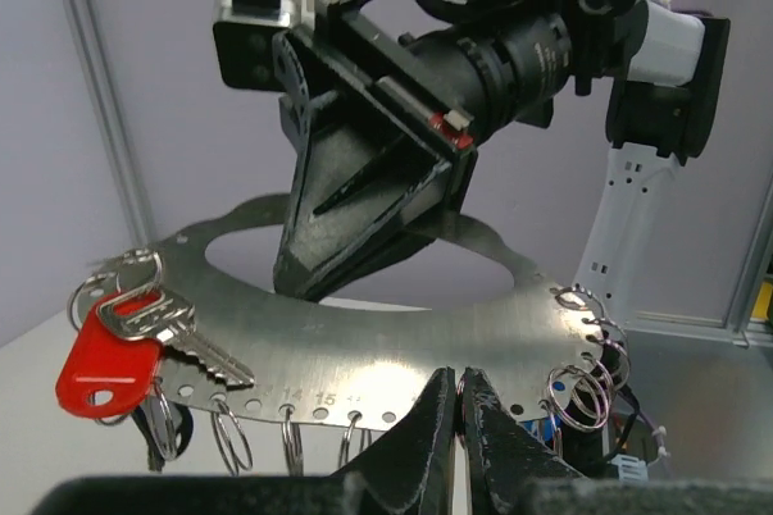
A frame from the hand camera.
Relative to my gripper, is the red tag at <105, 378> on the left or the right?
Options: right | left
=> left
What is the projected distance from the fingertips to the red tag at <105, 378> along the approach direction?
=> 0.8 cm
